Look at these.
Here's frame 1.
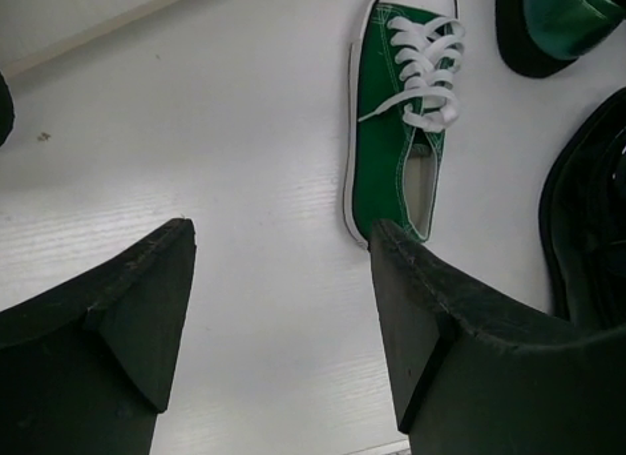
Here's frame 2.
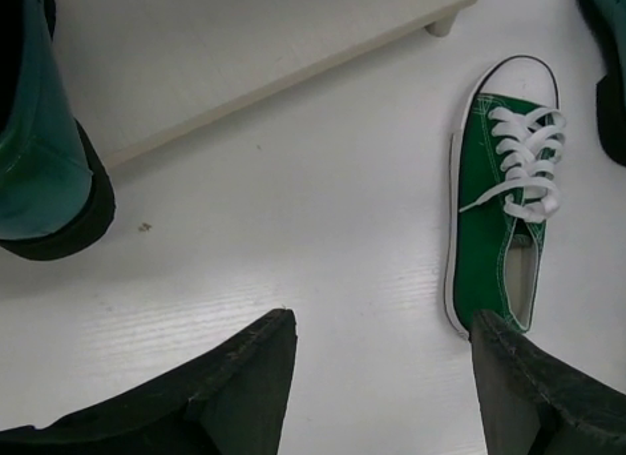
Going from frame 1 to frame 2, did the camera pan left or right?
left

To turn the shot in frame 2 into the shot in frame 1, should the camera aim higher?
no

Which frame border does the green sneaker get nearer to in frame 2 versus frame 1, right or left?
right

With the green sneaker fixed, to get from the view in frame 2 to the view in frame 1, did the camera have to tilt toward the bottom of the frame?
yes

